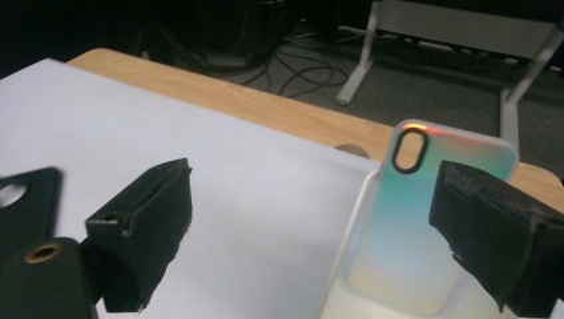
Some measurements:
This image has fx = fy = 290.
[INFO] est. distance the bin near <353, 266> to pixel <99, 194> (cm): 27
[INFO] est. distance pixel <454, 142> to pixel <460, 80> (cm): 176
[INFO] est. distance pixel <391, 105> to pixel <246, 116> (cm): 123
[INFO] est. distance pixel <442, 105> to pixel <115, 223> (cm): 168
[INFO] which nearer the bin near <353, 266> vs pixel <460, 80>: bin near <353, 266>
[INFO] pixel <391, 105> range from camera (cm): 148
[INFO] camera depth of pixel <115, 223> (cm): 6
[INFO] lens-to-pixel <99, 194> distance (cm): 31
